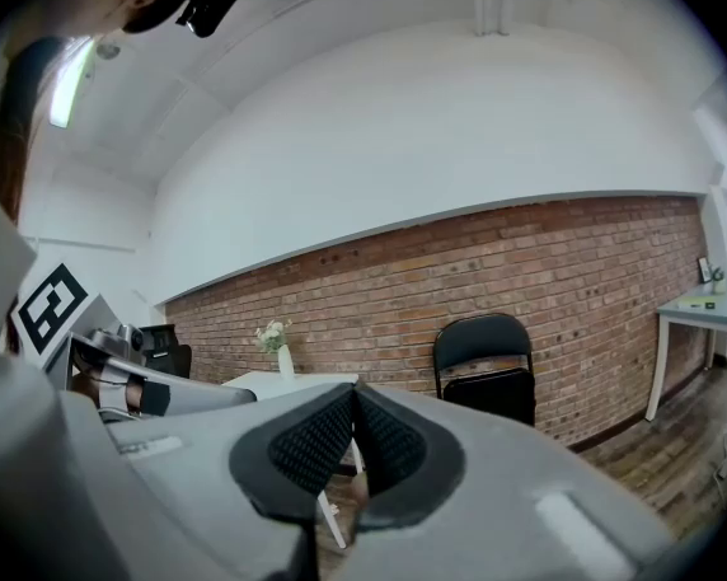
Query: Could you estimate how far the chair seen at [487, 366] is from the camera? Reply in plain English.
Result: In this image, the depth of the chair seen at [487, 366] is roughly 78.8 centimeters.
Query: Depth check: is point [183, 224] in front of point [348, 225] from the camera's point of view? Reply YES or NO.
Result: NO
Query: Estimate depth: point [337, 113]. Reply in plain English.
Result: Seen from the camera, point [337, 113] lies at a depth of 86.4 centimeters.
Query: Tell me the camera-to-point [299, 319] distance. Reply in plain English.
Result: The depth of point [299, 319] is 107.1 centimeters.
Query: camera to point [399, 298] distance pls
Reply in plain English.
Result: From the lens, point [399, 298] is about 91.2 centimeters away.
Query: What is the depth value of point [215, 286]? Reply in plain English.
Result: The z-distance from the camera to point [215, 286] is 131.5 centimeters.
